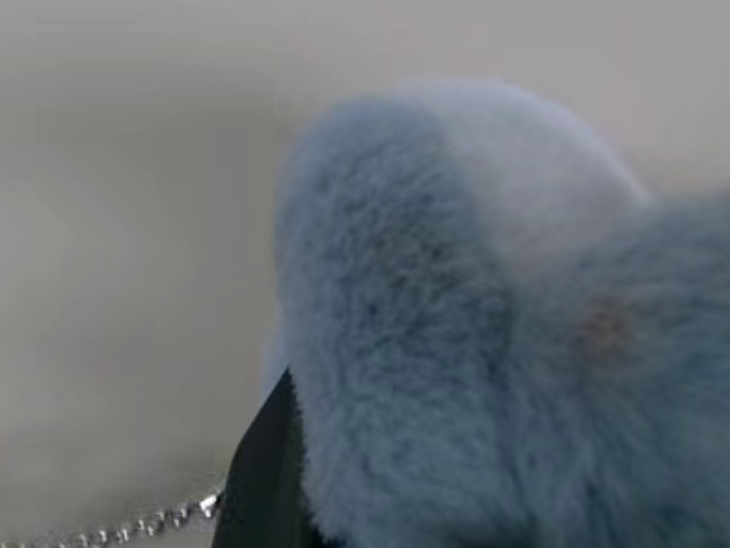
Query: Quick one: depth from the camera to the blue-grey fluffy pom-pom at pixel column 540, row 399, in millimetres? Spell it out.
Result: Sixty-one millimetres
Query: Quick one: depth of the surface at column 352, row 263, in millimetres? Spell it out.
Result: Sixty-five millimetres
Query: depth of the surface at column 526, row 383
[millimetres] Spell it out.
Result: Sixty-one millimetres
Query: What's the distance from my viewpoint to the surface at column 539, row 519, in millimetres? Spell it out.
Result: Sixty millimetres
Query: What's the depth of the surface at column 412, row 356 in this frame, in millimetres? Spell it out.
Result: Sixty-two millimetres
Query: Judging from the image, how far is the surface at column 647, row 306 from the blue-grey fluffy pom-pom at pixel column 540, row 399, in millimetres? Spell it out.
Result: Twelve millimetres
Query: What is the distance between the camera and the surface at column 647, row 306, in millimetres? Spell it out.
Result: Sixty-one millimetres
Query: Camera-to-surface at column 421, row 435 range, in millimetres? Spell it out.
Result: Sixty-one millimetres
